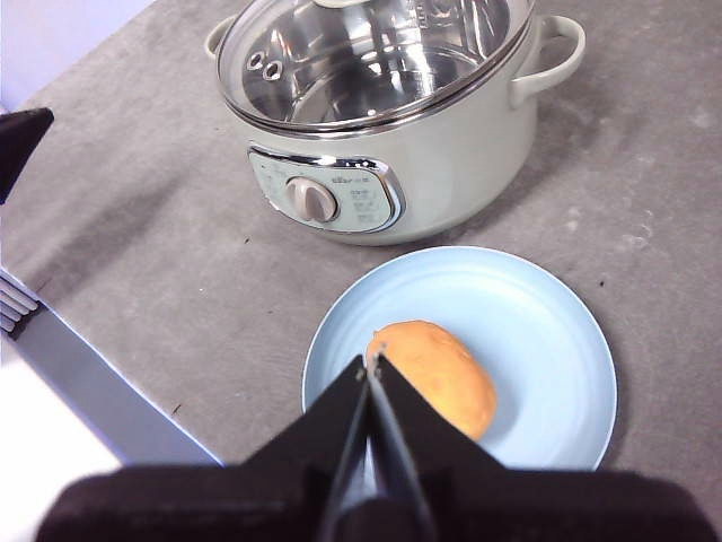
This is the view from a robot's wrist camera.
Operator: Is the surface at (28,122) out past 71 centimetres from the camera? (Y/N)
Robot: N
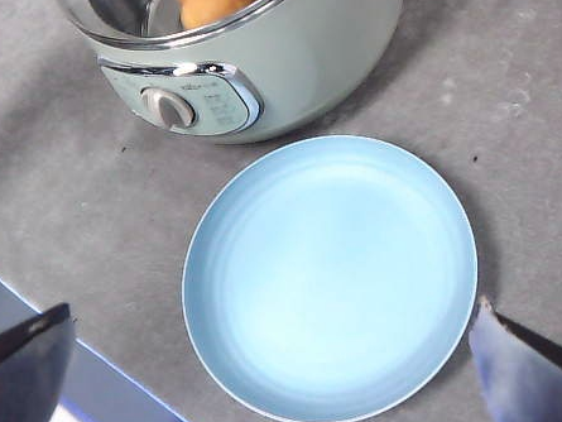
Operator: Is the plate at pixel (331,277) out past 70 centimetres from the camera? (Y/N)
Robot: N
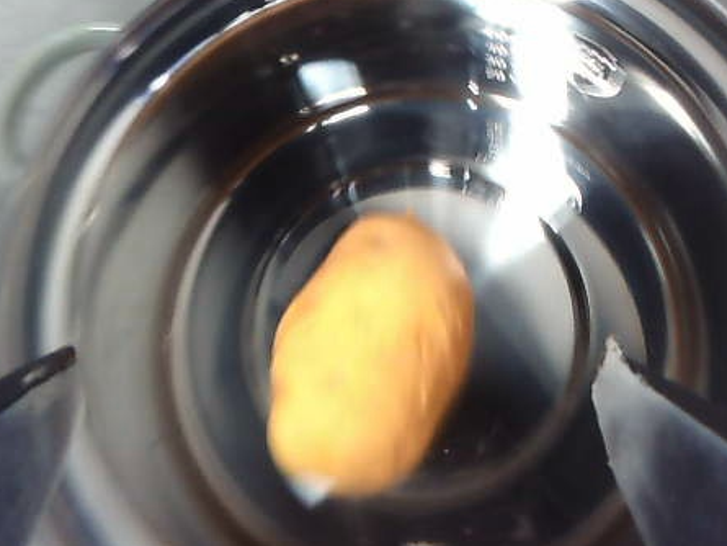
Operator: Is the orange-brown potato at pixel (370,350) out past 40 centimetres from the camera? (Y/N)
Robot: N
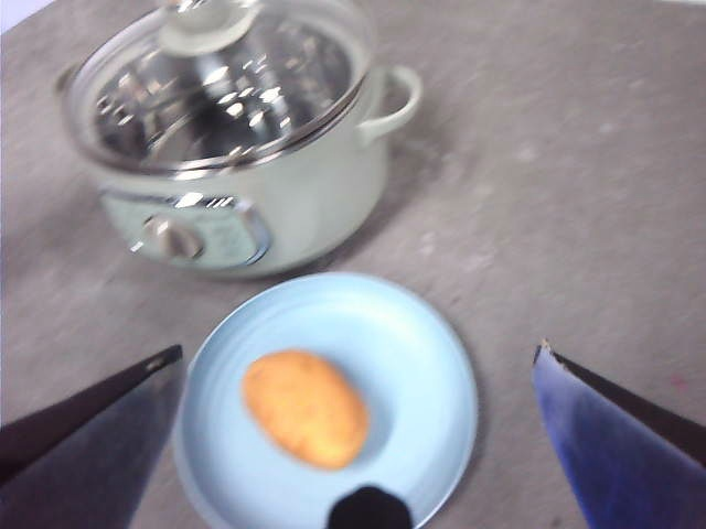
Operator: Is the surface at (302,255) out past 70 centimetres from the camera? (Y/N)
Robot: N
